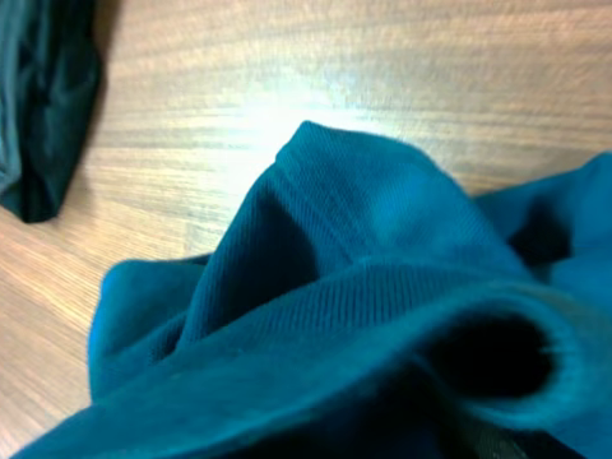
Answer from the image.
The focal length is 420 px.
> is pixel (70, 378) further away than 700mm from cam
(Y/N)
N
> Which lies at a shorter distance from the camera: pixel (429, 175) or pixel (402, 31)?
pixel (429, 175)
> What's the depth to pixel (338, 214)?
121mm
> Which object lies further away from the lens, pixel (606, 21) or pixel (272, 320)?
pixel (606, 21)
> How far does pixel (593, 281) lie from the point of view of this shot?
104mm
